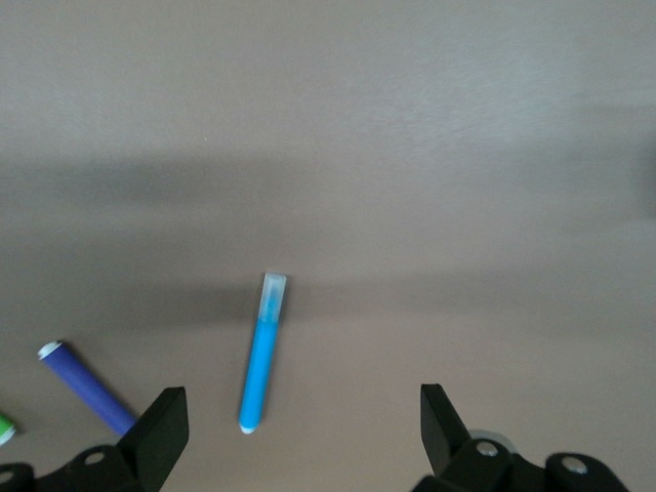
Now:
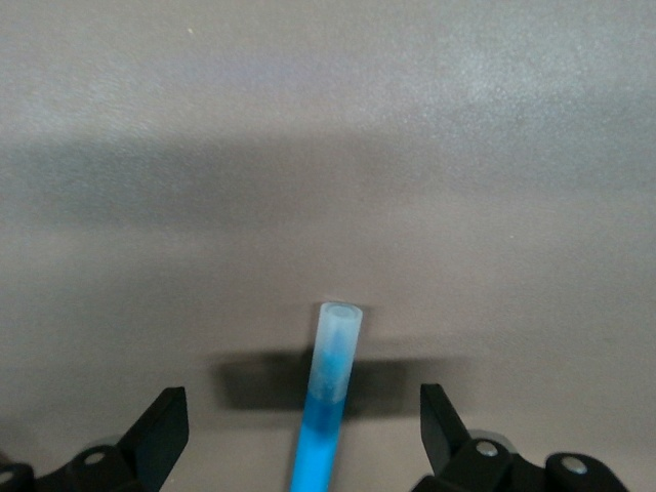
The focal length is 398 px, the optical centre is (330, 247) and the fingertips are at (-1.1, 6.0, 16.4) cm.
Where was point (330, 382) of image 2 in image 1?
[269, 314]
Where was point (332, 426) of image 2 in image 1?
[271, 335]
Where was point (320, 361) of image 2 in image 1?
[264, 303]
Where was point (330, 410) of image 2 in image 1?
[270, 326]
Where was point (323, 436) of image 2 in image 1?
[266, 339]
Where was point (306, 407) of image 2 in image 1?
[258, 326]
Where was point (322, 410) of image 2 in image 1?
[266, 327]
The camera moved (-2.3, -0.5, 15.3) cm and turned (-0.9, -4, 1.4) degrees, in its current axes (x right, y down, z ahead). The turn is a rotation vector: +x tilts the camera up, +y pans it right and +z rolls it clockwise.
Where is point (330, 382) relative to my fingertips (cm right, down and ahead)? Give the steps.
Same point in image 1: (269, 314)
Lens distortion: small
With the camera's turn undone = (269, 314) rotated by (0.9, 4, -1.4) degrees = (299, 308)
Shift in y = 308 − 382 = -74 px
Pixels from centre = 308 − 247 = 61 px
Depth = (focal length × move down − pixels from centre × move ahead) / shift = (398 × (-0.5) − 61 × 15.3) / (-74) = (-199 − 933.3) / (-74) = -1132.3 / (-74) = 15.3 cm
Right of the camera = (x − centre x) × depth / focal length = (330 − 330) × 15.3 / 398 = 0.0 cm
Down from the camera = (y − centre y) × depth / focal length = (382 − 247) × 15.3 / 398 = 5.2 cm
Offset = (right, down, depth) − fingertips = (0.0, 5.2, 15.3) − (-1.1, 6.0, 16.4) = (1.1, -0.8, -1.1) cm
Between the fingers? yes
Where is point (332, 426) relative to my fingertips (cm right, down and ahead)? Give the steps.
Same point in image 1: (271, 335)
Lens distortion: small
With the camera's turn undone = (271, 335) rotated by (0.9, 4, -1.4) degrees = (301, 329)
Shift in y = 329 − 426 = -97 px
Pixels from centre = 329 − 247 = 82 px
Depth = (focal length × move down − pixels from centre × move ahead) / shift = (398 × (-0.5) − 82 × 15.3) / (-97) = (-199 − 1254.6) / (-97) = -1453.6 / (-97) = 15.0 cm
Right of the camera = (x − centre x) × depth / focal length = (332 − 330) × 15.0 / 398 = 0.1 cm
Down from the camera = (y − centre y) × depth / focal length = (426 − 247) × 15.0 / 398 = 6.7 cm
Offset = (right, down, depth) − fingertips = (0.1, 6.7, 15.0) − (-1.1, 6.0, 16.4) = (1.2, 0.7, -1.4) cm
Between the fingers? yes
